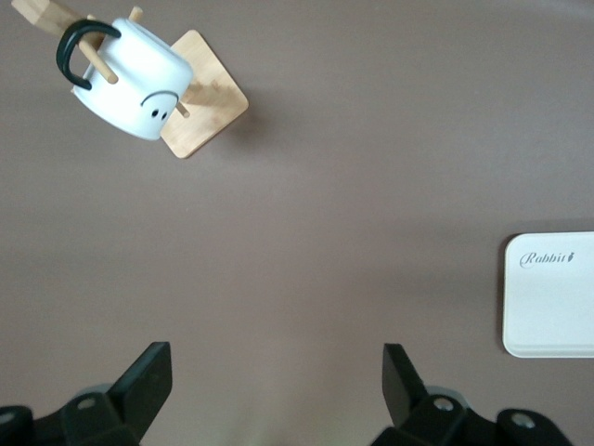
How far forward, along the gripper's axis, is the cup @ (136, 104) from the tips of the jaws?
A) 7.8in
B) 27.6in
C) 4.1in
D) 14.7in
A
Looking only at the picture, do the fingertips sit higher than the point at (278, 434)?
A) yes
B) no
A
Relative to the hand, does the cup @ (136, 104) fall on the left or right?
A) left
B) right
A
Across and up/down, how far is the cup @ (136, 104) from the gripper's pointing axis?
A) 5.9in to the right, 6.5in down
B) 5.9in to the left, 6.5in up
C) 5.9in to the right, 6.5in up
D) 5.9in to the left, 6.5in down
B
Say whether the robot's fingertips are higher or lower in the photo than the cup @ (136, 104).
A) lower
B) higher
A
